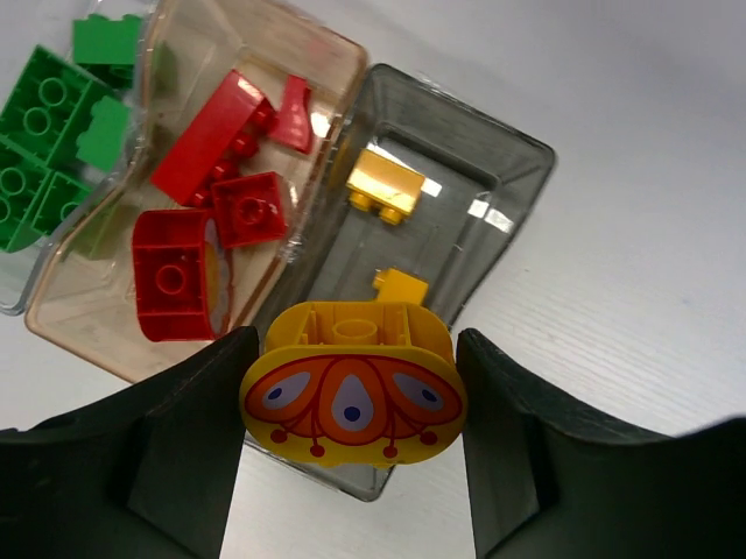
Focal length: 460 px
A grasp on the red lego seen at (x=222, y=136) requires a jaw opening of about 3 centimetres.
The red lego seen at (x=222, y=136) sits 20 centimetres from the camera.
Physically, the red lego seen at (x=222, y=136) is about 6 centimetres in length.
